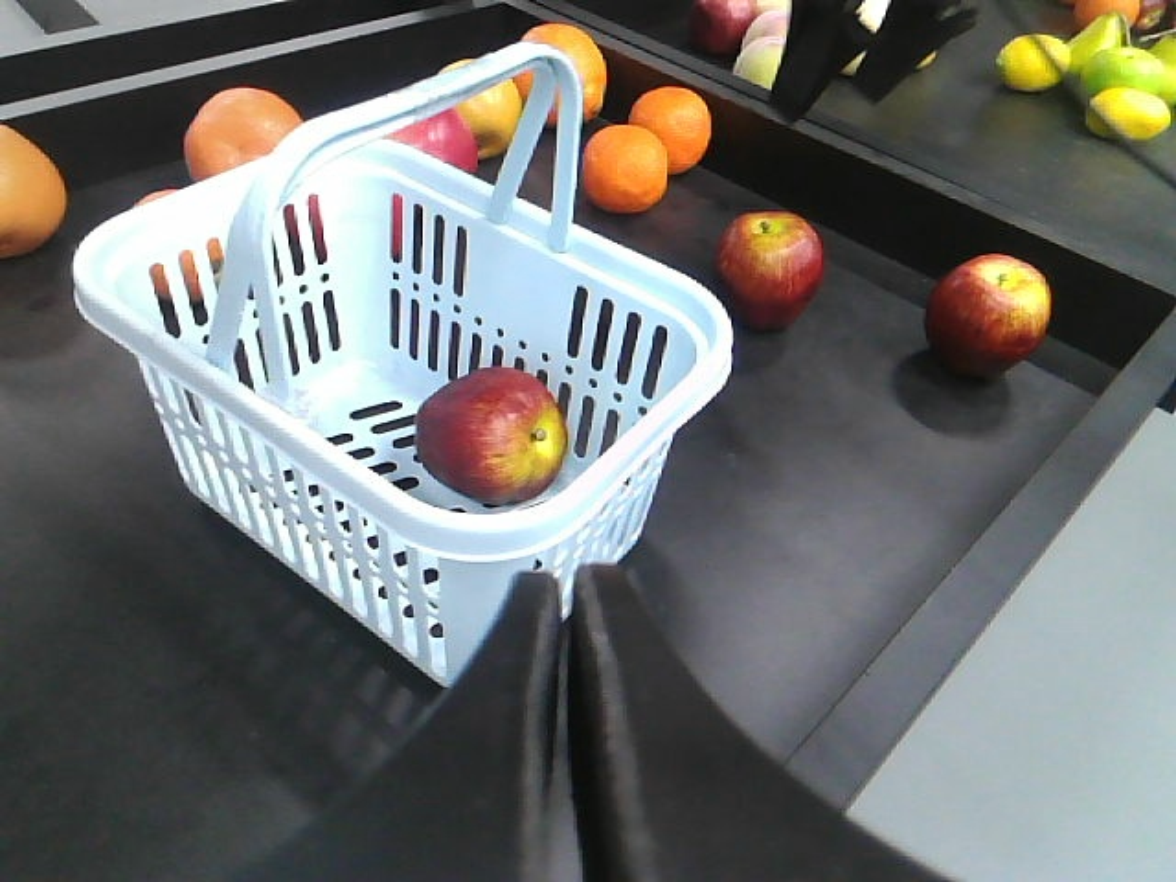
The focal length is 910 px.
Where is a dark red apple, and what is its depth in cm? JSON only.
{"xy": [985, 316], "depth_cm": 58.9}
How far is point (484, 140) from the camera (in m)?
0.813
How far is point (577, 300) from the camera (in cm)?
48.8
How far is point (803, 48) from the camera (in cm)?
47.7
